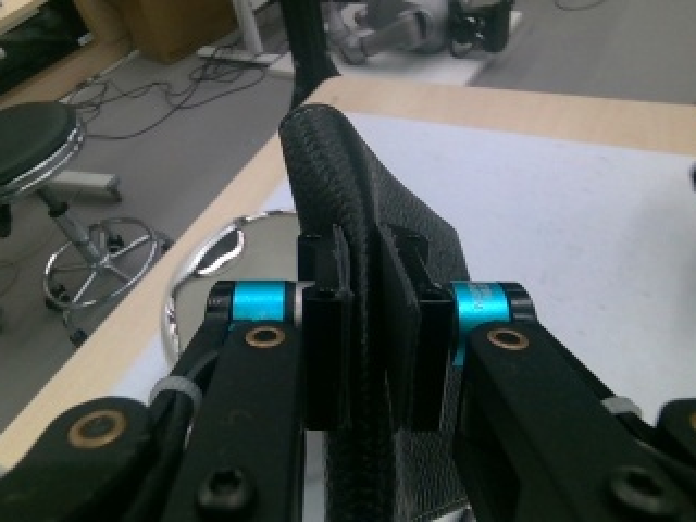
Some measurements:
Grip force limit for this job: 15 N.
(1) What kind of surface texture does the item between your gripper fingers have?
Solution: Pebbled, leather-like grain
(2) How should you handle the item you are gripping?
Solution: Keep a firm but gentle grip so it doesn't slip or get creased.
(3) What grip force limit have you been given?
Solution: My grip force limit for this job is 15 N.
(4) What's the depth of the spot at [618, 151] in this frame? Answer in m.
Solution: 0.45
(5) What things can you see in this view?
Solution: I can see a black leather-like item in my gripper, a shiny-rimmed round object, a table with a white sheet, a wheeled stool and cables on the floor.
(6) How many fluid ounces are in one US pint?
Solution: There are 16 US fluid ounces in one US pint.
(7) From this vantage point, how far off is the wallet at [346, 196]? Answer in m.
Solution: 0.12
